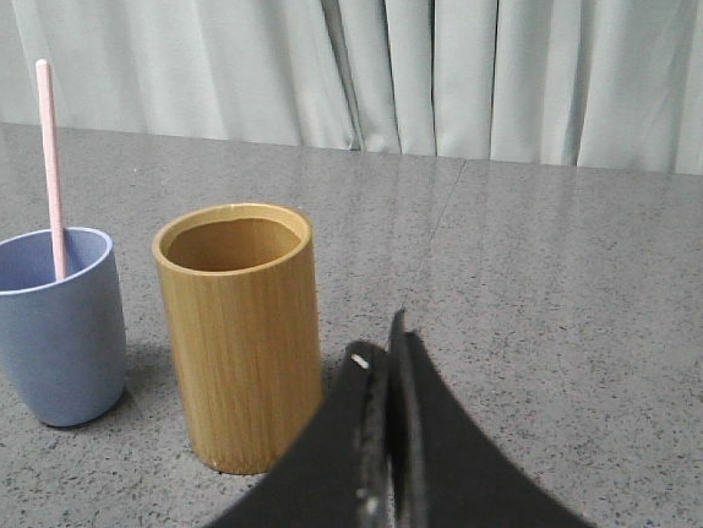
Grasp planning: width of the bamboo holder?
Maybe 3.0 inches.
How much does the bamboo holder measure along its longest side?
Roughly 5.9 inches at its longest.
